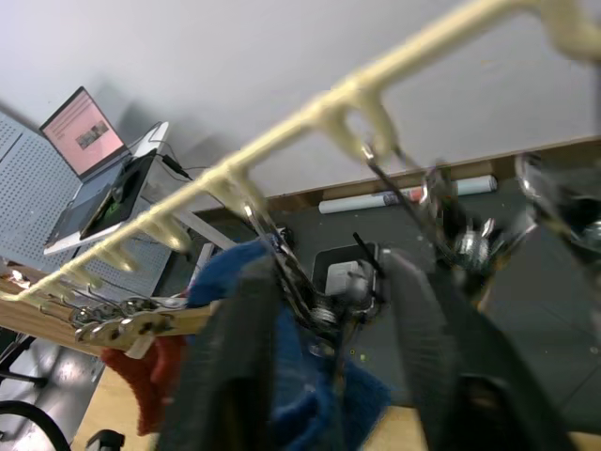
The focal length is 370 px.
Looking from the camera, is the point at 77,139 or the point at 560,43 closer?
the point at 560,43

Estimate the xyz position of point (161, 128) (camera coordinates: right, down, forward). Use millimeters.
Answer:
(-433, -296, 1132)

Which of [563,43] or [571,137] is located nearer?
[563,43]

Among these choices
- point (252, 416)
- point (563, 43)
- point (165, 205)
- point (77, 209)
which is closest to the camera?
point (252, 416)

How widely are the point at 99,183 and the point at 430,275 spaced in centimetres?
133.0

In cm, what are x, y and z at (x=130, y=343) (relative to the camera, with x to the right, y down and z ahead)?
(-7.4, 5.2, 15.7)

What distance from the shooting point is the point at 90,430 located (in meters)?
0.53

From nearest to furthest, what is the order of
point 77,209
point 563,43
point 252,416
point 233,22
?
point 252,416, point 563,43, point 233,22, point 77,209

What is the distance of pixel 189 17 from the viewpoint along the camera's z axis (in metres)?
0.90

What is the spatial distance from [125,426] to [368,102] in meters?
0.55

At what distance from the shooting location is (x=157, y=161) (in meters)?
1.06

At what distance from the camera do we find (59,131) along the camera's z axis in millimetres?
1255

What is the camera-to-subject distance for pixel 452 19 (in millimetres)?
88

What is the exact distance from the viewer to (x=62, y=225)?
4.099 feet

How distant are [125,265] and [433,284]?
15.3 cm

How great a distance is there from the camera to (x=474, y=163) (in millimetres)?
1080

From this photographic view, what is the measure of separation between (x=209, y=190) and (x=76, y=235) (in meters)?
1.17

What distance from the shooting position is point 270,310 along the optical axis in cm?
8.4

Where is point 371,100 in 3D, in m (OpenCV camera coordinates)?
(0.019, -0.034, 0.099)

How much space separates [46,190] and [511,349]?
1.77 m

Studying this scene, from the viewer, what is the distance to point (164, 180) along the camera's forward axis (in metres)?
1.12

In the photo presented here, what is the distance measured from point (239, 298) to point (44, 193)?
1.73m

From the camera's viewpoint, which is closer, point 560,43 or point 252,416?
point 252,416
